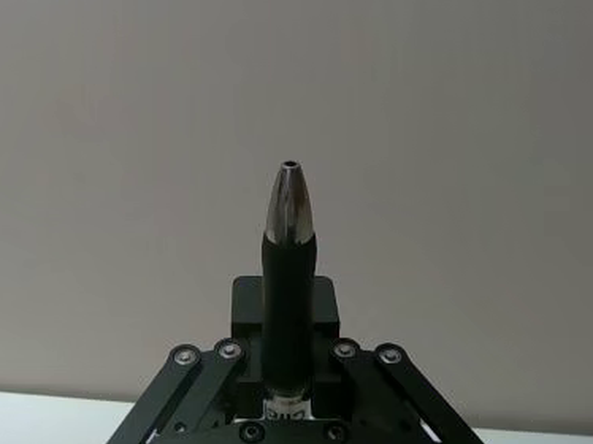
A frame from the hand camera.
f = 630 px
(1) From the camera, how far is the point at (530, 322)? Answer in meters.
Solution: 0.355 m.
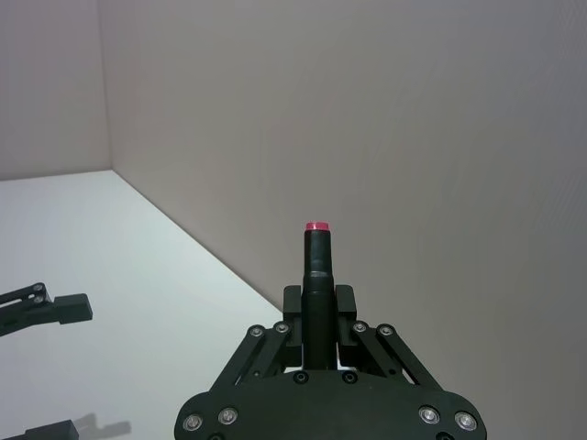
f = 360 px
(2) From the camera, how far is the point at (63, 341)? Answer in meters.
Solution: 0.363 m.
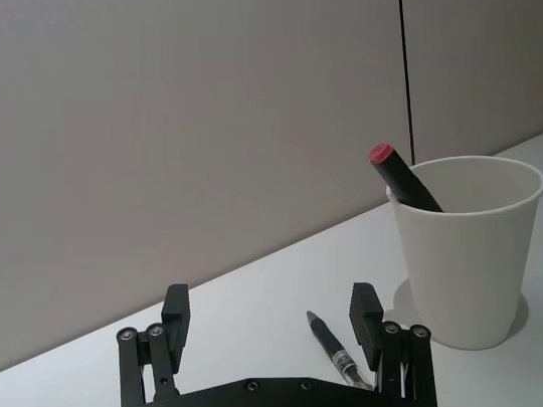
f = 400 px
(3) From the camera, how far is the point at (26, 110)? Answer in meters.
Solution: 0.309 m.
